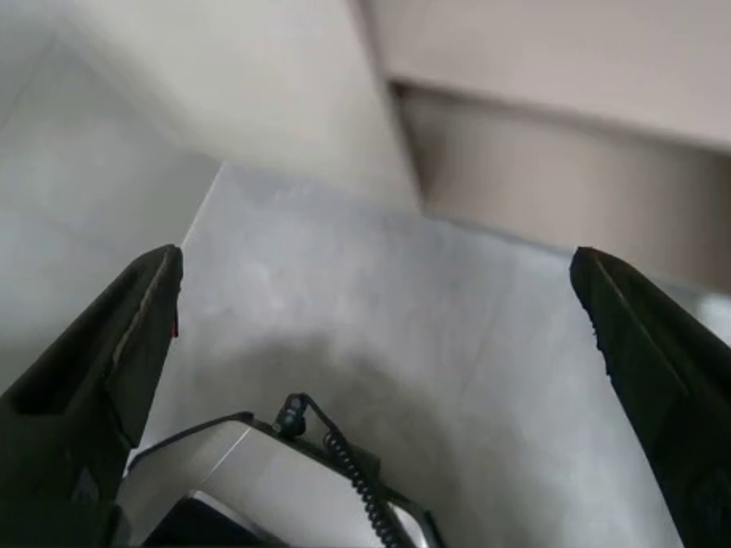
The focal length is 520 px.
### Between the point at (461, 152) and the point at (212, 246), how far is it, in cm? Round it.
45 centimeters

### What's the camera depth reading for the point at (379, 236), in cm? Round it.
82 centimeters

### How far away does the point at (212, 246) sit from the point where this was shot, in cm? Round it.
89 centimeters

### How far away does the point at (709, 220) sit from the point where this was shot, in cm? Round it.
60 centimeters

